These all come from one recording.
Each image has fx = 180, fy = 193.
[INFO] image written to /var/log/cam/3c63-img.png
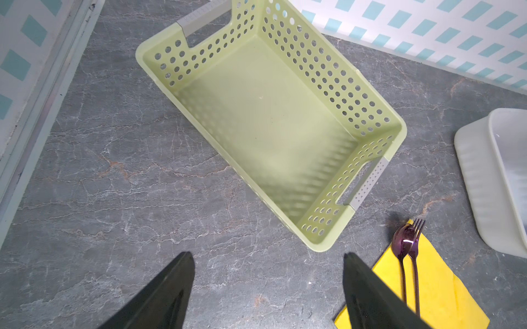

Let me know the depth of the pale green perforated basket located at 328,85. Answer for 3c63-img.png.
Roughly 12 in.

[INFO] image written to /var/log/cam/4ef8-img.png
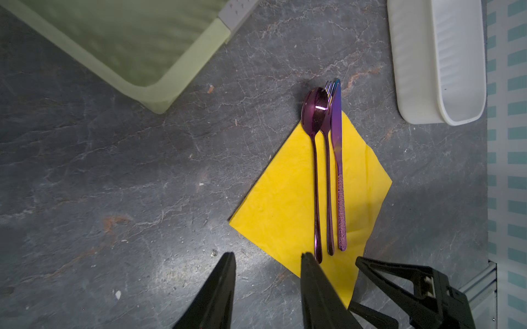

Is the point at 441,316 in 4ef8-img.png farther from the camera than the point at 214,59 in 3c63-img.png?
No.

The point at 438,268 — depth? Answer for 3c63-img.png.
Roughly 12 in.

